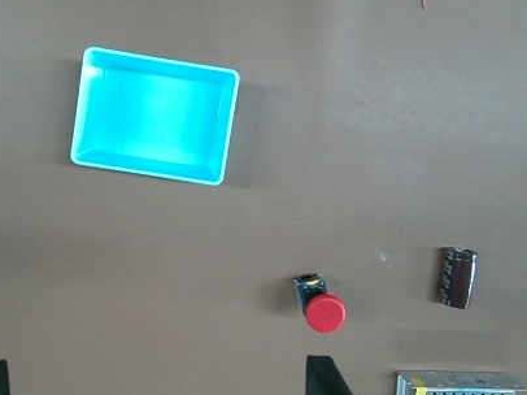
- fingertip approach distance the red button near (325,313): 31.3 cm
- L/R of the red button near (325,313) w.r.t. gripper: Right
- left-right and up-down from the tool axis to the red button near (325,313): Right by 13.8 cm and down by 9.5 cm
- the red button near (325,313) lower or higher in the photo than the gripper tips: Higher
